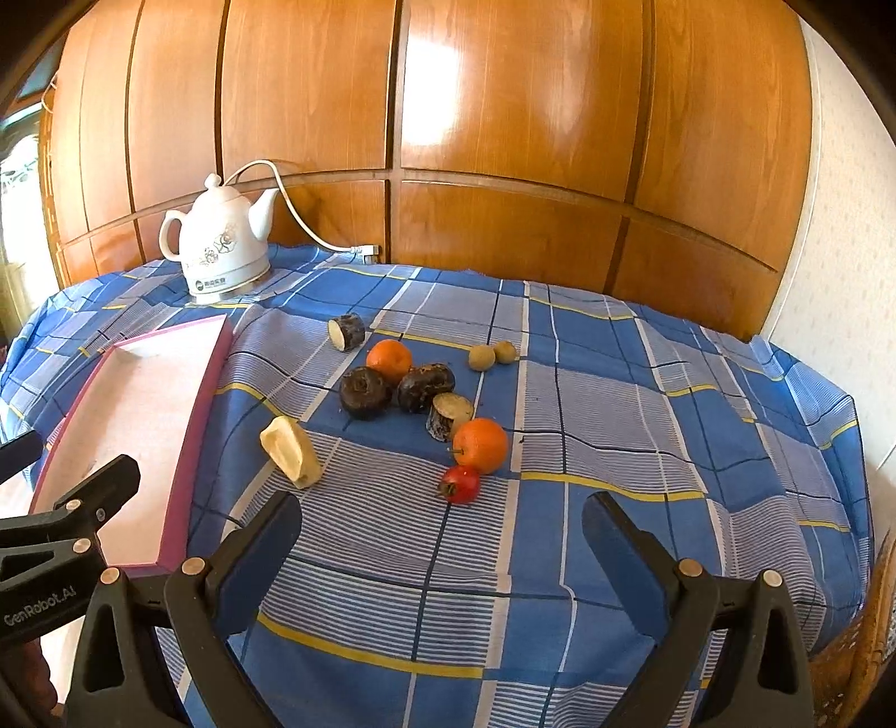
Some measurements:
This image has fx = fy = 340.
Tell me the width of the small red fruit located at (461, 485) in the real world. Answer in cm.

2.6

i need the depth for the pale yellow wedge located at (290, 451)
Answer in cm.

20.8

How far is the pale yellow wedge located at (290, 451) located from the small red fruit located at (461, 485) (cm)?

11.3

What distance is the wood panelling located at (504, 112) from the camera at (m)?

0.384

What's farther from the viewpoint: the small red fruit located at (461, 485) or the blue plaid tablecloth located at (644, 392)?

blue plaid tablecloth

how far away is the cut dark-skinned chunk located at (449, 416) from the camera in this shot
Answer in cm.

25.6

